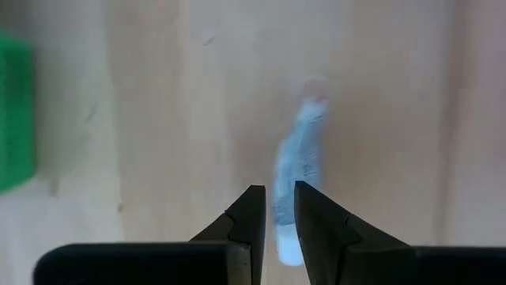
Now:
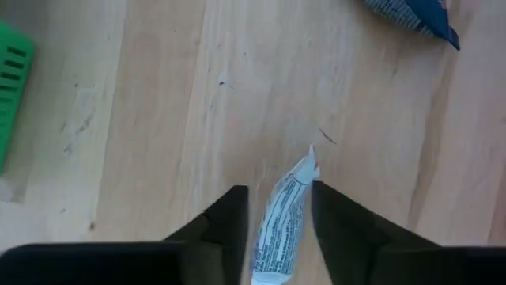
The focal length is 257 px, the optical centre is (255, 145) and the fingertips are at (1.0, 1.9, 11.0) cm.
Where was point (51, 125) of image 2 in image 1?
[63, 120]
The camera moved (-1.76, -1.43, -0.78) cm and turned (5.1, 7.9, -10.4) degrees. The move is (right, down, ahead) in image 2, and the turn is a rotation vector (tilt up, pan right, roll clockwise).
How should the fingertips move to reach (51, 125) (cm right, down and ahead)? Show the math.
Same point in image 1: (63, 120)
Lens distortion: small
With the camera's turn undone = (63, 120) rotated by (-5.1, -7.9, 10.4) degrees = (11, 100)
Disparity in x = 11 - 51 = -40 px
Pixels from centre = 11 - 255 = -244 px
Depth = (focal length * move right - pixels from centre * move ahead) / disparity = (257 * (-1.76) - (-244) * (-0.78)) / (-40) = (-452.32 - 190.32) / (-40) = -642.64 / (-40) = 16.1 cm
Right of the camera = (x - centre x) * depth / focal length = (51 - 255) * 16.1 / 257 = -12.8 cm
Down from the camera = (y - centre y) * depth / focal length = (125 - 145) * 16.1 / 257 = -1.3 cm
From the fingertips = (right, down, depth) - fingertips = (-12.8, -1.3, 16.1) - (1.0, 1.9, 11.0) = (-13.8, -3.2, 5.1) cm
Would closing now pinch that exact spot? no
